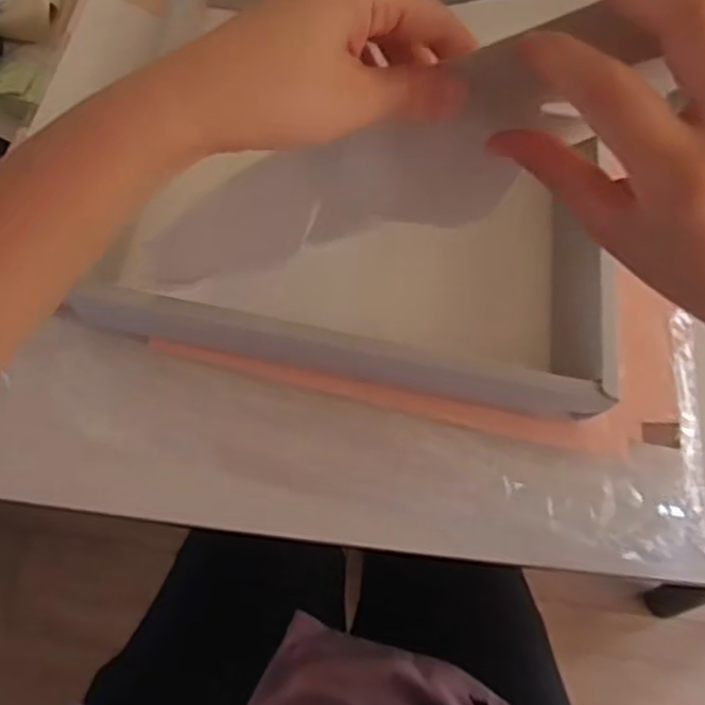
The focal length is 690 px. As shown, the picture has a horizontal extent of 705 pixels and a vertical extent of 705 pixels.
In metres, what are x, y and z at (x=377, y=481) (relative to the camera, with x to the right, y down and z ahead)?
(0.010, 0.080, 0.488)

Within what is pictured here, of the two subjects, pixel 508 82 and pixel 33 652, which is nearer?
pixel 508 82

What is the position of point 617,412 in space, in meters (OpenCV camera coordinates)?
(0.155, 0.030, 0.475)

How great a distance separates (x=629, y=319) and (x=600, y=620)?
32.80 inches

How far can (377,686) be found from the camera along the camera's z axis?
1.856 feet

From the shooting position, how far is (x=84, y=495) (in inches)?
18.38

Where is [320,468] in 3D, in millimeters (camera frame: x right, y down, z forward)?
(-28, 74, 491)

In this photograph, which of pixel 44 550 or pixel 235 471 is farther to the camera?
pixel 44 550

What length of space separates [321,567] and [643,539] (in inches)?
11.63

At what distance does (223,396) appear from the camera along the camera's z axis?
481 millimetres

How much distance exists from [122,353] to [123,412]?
0.136ft

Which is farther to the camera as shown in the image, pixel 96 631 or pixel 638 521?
pixel 96 631

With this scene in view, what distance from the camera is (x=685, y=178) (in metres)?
0.242

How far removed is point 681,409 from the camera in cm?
47.8

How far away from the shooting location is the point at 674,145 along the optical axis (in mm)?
236

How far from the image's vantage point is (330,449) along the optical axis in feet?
1.605

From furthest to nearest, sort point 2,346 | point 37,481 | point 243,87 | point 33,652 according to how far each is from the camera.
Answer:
point 33,652, point 37,481, point 2,346, point 243,87

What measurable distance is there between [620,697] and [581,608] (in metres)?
0.113

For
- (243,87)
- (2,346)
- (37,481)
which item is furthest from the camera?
(37,481)

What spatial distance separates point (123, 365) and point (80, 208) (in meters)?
0.235

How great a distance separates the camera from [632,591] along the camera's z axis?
3.877 ft

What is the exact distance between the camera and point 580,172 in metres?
0.292

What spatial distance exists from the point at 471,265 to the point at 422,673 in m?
0.319
